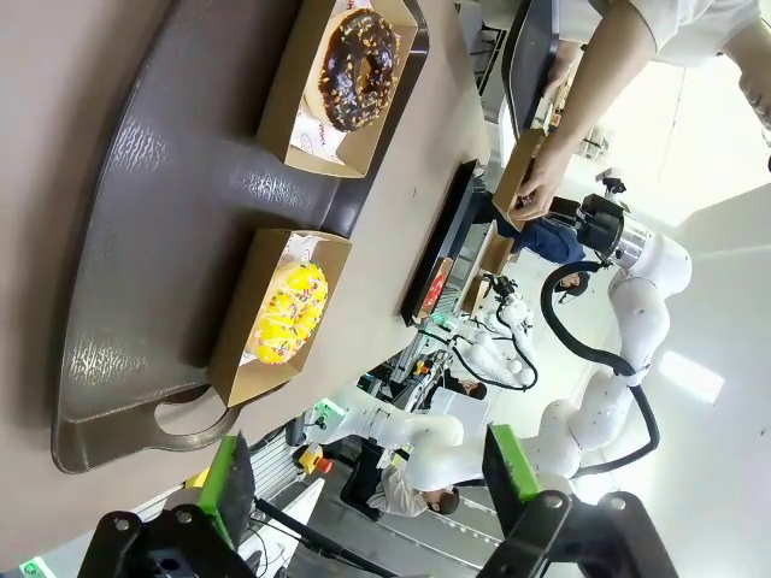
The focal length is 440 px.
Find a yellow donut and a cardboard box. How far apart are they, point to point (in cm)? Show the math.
Yellow donut: at (290, 316), depth ≈ 36.3 cm
Cardboard box: at (255, 279), depth ≈ 30.5 cm
Gap across the image ≈ 3.2 cm
Depth gap = 36.3 - 30.5 = 5.8 cm
Straight-line distance = sqrt(gap across the image^2 + depth gap^2) = sqrt(3.2^2 + 5.8^2) = 6.6 cm
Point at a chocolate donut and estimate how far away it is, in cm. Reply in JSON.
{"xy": [346, 96], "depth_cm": 28.2}
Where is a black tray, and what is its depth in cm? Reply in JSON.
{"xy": [188, 186], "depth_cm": 23.6}
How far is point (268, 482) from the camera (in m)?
1.059
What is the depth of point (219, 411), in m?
0.383
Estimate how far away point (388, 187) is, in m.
0.553
